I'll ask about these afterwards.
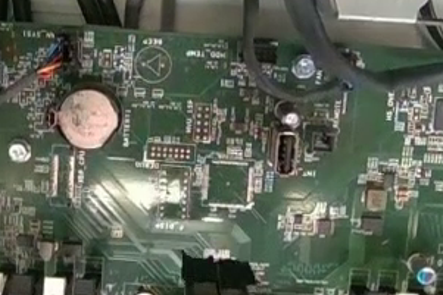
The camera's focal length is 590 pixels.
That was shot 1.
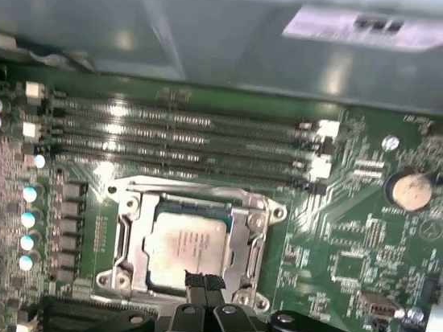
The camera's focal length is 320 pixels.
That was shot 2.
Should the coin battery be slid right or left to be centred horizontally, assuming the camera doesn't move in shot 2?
Left.
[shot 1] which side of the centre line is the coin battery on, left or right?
Left.
